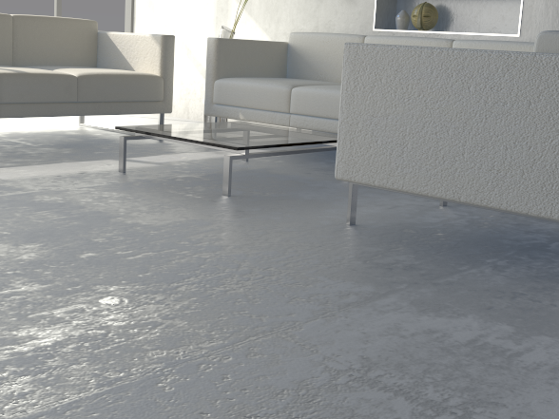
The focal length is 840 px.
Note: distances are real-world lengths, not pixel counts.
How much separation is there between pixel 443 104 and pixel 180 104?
12.9ft

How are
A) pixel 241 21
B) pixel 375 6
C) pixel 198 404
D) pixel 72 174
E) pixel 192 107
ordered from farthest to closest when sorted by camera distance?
pixel 192 107 > pixel 241 21 > pixel 375 6 > pixel 72 174 > pixel 198 404

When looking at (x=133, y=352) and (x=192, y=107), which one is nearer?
(x=133, y=352)

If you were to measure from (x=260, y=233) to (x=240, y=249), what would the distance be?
8.8 inches

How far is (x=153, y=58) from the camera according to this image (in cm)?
473

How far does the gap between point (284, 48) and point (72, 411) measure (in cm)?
401

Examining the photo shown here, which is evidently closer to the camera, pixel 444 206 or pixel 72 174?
pixel 444 206

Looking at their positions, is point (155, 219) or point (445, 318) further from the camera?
point (155, 219)

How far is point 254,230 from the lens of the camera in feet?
8.63

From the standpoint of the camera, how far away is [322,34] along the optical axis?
4.92 m

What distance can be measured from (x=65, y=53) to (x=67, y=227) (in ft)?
8.60

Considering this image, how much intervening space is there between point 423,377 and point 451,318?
0.37 metres

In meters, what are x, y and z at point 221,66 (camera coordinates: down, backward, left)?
(-0.81, -4.72, 0.33)

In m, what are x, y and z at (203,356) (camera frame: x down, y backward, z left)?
(0.27, -1.57, 0.14)

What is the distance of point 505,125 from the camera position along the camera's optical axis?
2302 millimetres

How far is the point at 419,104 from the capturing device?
2.47 metres

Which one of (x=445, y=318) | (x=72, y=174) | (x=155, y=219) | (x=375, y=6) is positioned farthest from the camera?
(x=375, y=6)

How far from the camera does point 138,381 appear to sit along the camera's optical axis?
4.72ft

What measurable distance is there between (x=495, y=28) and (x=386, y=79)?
2.39 m

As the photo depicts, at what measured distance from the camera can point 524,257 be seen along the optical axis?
2.48m

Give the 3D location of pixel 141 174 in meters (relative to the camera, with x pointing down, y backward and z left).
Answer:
(-0.15, -3.57, 0.58)

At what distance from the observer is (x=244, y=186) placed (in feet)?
11.2

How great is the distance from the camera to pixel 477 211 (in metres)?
3.16
